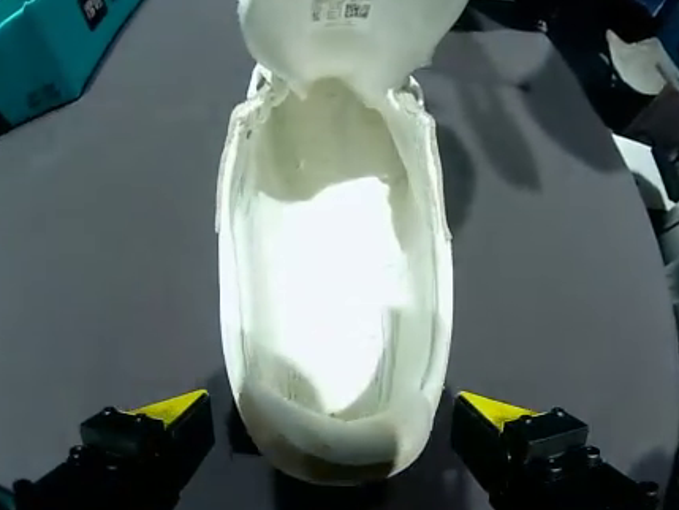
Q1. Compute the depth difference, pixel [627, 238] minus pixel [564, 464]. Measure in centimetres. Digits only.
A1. 18.0

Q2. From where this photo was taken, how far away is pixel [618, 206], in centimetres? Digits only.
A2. 24.4

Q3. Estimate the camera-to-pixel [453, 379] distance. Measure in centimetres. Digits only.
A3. 18.5

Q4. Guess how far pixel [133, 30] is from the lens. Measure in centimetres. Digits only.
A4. 30.2

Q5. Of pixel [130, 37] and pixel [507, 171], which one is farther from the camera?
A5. pixel [130, 37]

